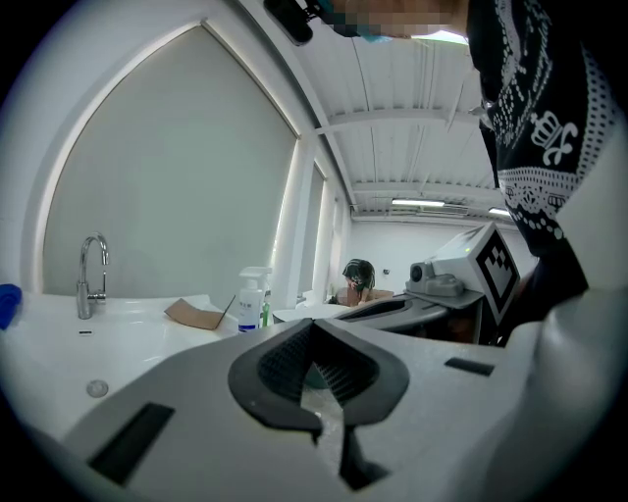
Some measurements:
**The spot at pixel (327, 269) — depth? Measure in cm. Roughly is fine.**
242 centimeters.

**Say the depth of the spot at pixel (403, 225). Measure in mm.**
3616 millimeters.

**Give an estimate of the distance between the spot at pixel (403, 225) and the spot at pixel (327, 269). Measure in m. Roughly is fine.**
2.71 meters.

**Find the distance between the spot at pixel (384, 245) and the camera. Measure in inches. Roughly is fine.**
147 inches.

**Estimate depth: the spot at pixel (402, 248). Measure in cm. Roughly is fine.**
355 centimeters.

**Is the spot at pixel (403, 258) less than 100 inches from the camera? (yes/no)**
No.

